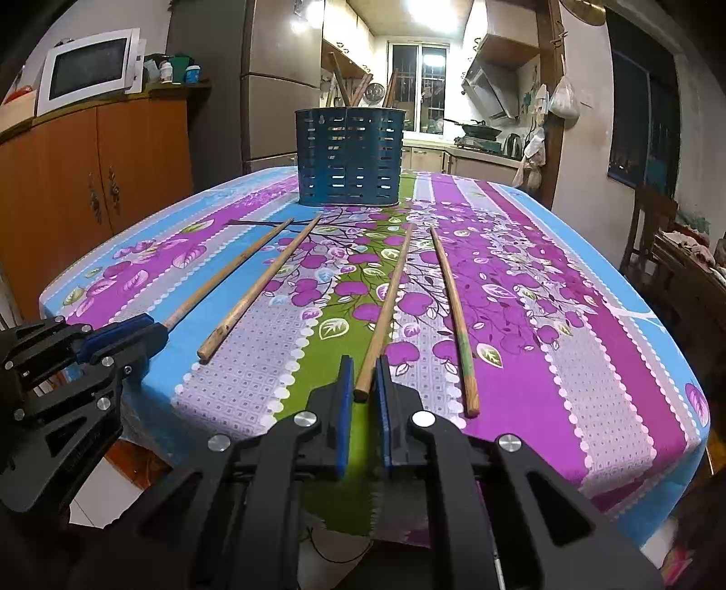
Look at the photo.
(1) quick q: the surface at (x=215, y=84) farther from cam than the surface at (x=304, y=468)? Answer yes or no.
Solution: yes
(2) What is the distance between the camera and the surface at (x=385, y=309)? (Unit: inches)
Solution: 6.7
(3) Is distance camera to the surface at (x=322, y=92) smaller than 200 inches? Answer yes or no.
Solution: yes
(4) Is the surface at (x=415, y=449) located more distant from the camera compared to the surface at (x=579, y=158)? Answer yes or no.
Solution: no
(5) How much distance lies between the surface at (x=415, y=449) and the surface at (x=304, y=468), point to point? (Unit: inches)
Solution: 1.3
